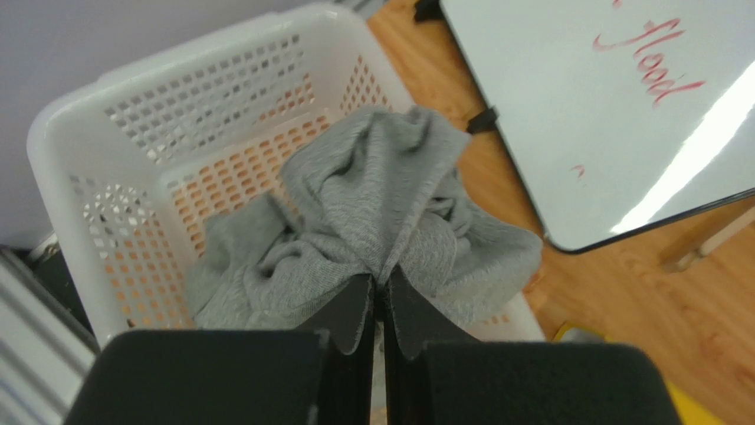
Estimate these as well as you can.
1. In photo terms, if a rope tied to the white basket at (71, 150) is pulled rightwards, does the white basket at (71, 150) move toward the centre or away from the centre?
Toward the centre.
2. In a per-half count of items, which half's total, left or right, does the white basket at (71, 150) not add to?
Right.
